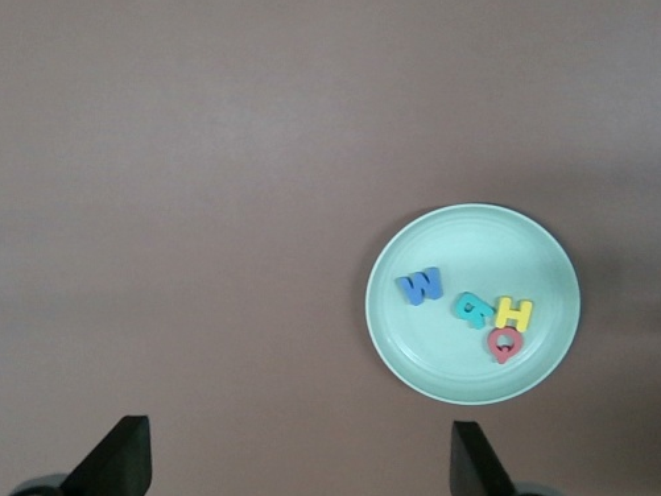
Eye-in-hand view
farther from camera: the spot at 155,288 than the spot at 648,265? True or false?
True
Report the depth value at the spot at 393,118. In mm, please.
Roughly 491 mm
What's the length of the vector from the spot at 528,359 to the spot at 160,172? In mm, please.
Roughly 419 mm
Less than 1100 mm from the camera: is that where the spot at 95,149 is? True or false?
True
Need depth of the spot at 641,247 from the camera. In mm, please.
Roughly 479 mm
